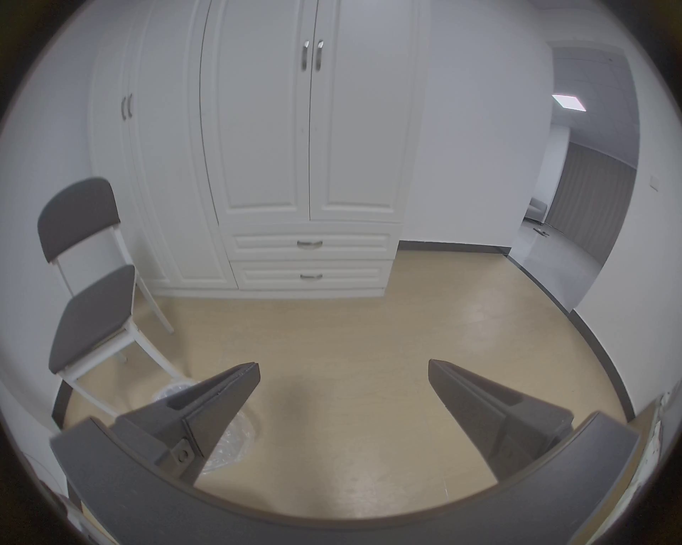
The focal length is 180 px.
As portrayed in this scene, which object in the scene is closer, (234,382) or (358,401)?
(234,382)

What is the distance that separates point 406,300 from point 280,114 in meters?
1.058

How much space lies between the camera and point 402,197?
70.1 cm

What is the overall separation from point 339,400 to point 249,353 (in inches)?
16.69

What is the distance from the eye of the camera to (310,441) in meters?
0.466

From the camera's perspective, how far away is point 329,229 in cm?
75.4

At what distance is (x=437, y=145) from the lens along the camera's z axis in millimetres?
1008

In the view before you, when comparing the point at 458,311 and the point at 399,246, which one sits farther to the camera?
the point at 399,246

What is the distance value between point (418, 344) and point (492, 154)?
151.0 cm

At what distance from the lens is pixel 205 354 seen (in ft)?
2.196

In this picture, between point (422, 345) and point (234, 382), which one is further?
point (422, 345)

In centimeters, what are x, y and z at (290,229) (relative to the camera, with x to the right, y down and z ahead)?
(-20.7, -17.9, 73.9)

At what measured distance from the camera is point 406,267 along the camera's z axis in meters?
1.298

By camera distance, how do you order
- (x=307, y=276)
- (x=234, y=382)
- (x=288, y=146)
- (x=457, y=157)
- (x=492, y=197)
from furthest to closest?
(x=492, y=197) → (x=457, y=157) → (x=307, y=276) → (x=288, y=146) → (x=234, y=382)

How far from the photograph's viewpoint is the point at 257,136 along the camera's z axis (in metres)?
0.518

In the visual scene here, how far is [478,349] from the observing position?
2.453ft

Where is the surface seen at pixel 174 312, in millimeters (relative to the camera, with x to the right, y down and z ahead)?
(-959, 228, 826)

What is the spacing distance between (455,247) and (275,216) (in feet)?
5.092

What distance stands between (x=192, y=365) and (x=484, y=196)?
2.210 m

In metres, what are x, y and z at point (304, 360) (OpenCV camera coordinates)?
(-0.146, 0.360, 0.711)

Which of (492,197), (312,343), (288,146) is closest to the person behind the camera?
(288,146)

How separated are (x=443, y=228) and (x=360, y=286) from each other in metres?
0.976

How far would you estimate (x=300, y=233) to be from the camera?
752 millimetres
